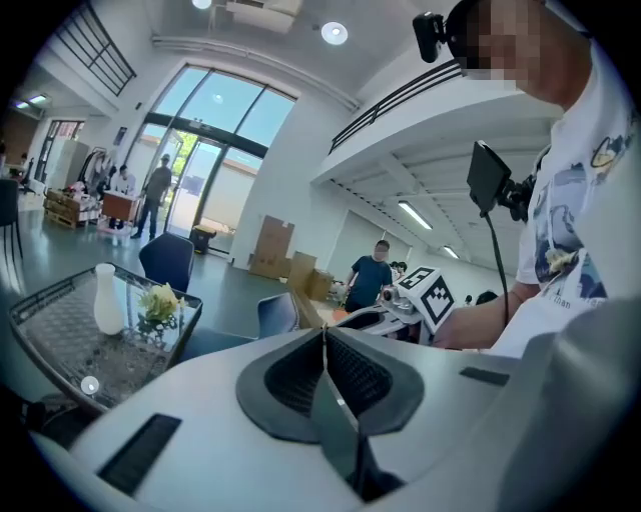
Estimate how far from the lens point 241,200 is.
3.06 m
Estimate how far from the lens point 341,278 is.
4.27 m
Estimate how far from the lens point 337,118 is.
3.16 m
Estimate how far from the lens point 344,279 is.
4.31 m
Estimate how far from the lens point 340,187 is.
3.61 m
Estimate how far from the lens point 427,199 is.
2.30 m
